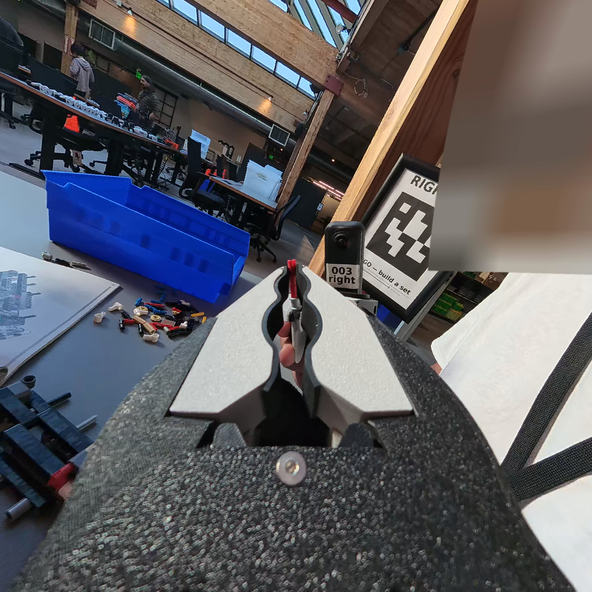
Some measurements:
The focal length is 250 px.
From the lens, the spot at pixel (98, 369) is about 24.1 cm away.
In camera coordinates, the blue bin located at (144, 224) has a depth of 37.5 cm.
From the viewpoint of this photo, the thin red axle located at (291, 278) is 13.6 cm away.
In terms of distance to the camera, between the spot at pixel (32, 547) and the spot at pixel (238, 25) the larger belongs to the spot at pixel (238, 25).
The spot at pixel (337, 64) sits 425.4 cm from the camera.
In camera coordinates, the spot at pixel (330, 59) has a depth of 434.4 cm.
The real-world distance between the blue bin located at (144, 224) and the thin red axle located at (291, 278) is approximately 34.3 cm.
